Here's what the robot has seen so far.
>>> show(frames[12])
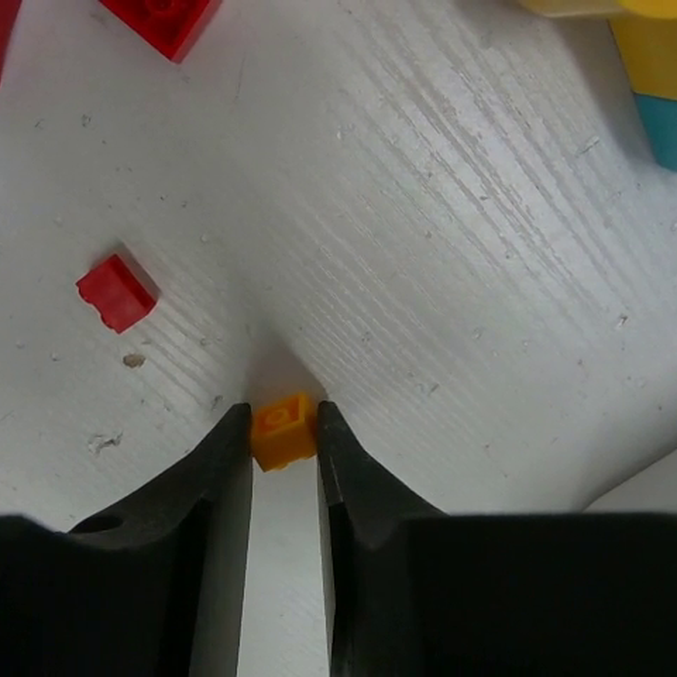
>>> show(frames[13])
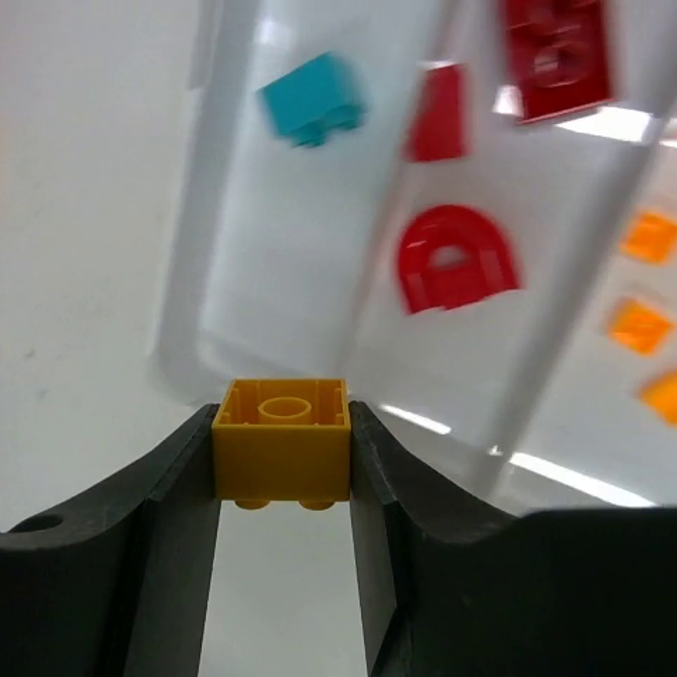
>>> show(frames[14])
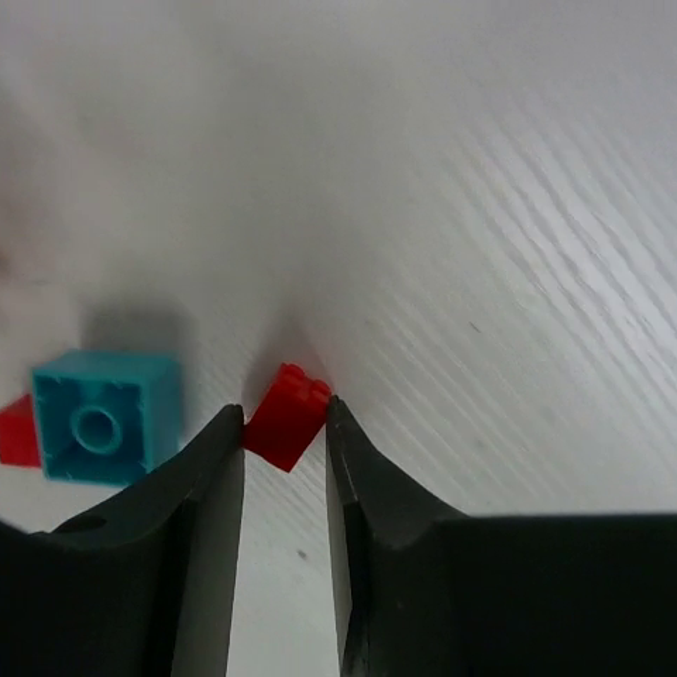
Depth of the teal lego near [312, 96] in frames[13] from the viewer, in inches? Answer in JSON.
{"answer_in": 8}

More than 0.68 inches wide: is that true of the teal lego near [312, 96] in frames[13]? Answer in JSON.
{"answer": true}

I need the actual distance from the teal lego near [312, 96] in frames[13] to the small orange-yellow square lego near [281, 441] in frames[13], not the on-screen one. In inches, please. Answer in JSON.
{"answer_in": 5}

